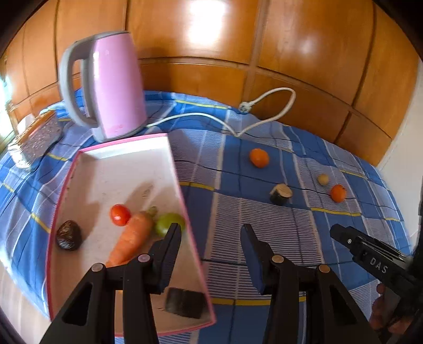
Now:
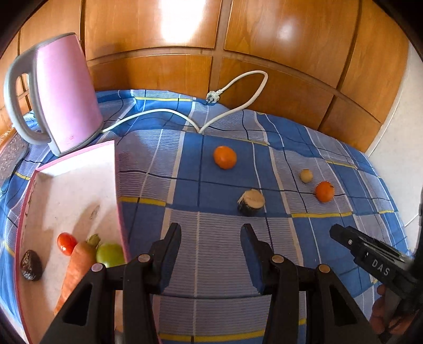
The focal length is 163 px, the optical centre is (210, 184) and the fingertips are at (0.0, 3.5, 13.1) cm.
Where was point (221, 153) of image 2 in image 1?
[256, 154]
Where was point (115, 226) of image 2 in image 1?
[170, 203]
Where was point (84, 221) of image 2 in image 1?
[136, 198]
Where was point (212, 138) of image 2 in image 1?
[247, 142]
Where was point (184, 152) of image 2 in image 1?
[225, 150]
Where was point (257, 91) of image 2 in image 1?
[288, 107]
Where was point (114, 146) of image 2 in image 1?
[167, 137]
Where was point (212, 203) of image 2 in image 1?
[250, 192]
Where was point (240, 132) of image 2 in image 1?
[270, 140]
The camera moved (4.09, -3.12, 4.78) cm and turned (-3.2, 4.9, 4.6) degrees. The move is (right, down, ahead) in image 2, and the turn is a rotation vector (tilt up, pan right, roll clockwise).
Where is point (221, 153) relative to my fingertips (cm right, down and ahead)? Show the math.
In image 1: (256, 154)
Lens distortion: too large to triangulate
Estimated depth ≈ 25.0 cm
Right of the camera = (x − centre x) × depth ÷ focal length = (221 − 210) × 25.0 ÷ 163 = 1.7 cm
Down from the camera = (y − centre y) × depth ÷ focal length = (153 − 184) × 25.0 ÷ 163 = -4.8 cm
From the fingertips = (right, down, depth) − fingertips = (1.7, -4.8, 25.0) − (0.0, 3.5, 13.1) = (1.7, -8.3, 11.9) cm
Is that point where the fingertips would close? no
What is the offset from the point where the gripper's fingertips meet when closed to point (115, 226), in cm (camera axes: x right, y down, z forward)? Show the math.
In image 1: (170, 203)
Lens distortion: too large to triangulate
Estimated depth ≈ 16.7 cm
Right of the camera ≈ -11.4 cm
Down from the camera ≈ 5.1 cm
From the fingertips = (right, down, depth) − fingertips = (-11.4, 5.1, 16.7) − (0.0, 3.5, 13.1) = (-11.4, 1.6, 3.6) cm
Is that point where the fingertips would close? no
